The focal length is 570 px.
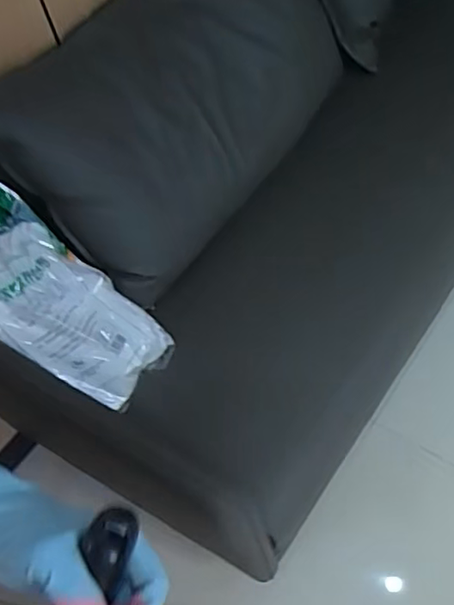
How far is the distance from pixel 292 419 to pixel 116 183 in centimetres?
45.8

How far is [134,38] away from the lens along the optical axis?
1.09m

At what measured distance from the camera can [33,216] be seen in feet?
3.03

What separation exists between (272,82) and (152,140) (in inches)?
10.01

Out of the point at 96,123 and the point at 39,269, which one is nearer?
the point at 39,269

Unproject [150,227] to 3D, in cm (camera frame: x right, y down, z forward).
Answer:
(-11.0, -10.1, 99.4)

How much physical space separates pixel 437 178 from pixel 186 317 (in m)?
0.63

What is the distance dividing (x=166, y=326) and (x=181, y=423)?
0.17 m

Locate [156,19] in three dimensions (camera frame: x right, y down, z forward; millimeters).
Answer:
(-96, -436, 1106)

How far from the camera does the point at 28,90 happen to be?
105.9 centimetres

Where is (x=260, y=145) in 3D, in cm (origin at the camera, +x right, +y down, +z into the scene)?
(7.2, -26.2, 112.2)

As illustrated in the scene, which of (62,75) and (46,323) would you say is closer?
(46,323)

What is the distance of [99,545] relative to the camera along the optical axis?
327mm

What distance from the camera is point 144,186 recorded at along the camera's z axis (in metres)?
1.00

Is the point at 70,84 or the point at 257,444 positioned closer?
the point at 257,444

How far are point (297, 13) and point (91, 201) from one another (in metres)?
0.52

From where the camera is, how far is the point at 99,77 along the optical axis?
3.471 ft

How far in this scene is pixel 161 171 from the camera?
1020 mm

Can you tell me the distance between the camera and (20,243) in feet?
2.98

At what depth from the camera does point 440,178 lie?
4.099ft

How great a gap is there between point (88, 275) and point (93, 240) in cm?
6.1
